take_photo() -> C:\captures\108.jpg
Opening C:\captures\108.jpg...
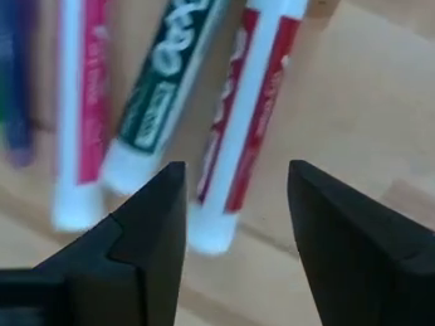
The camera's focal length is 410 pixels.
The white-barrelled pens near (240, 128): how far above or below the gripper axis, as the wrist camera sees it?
0.003 metres up.
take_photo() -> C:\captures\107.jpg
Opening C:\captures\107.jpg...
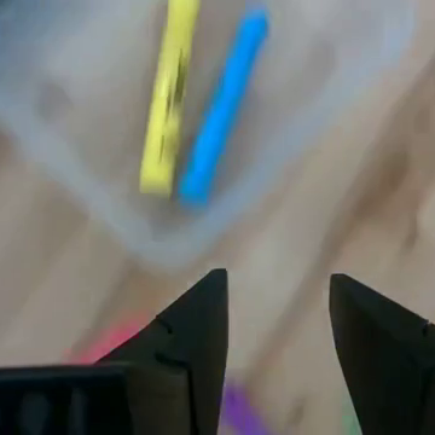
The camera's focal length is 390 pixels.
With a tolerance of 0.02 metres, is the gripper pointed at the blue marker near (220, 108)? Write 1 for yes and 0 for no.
0
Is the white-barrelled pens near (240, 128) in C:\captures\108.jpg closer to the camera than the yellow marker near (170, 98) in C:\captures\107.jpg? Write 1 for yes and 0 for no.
1
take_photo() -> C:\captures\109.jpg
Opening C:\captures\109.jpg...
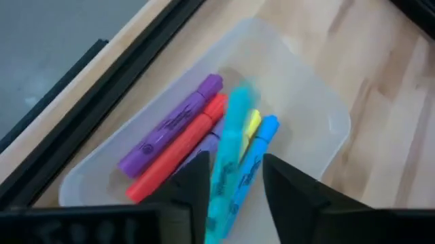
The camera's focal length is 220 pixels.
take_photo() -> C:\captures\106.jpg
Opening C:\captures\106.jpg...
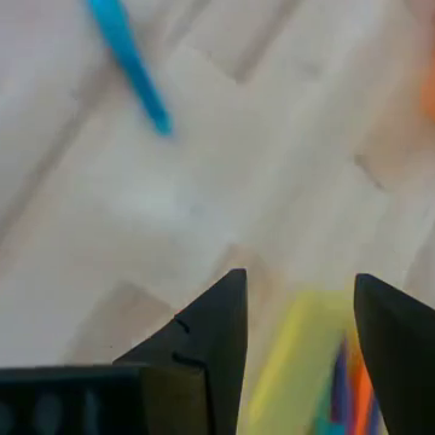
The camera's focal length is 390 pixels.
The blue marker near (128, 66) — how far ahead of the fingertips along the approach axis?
Approx. 0.119 metres.
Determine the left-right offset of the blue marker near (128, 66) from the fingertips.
0.084 metres to the left.
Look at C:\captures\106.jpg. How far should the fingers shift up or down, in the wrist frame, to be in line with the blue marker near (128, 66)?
0.062 metres up.
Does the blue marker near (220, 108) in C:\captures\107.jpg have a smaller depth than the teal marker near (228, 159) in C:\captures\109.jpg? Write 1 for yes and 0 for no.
0
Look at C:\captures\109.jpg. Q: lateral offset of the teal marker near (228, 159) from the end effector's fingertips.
0.003 metres to the left.
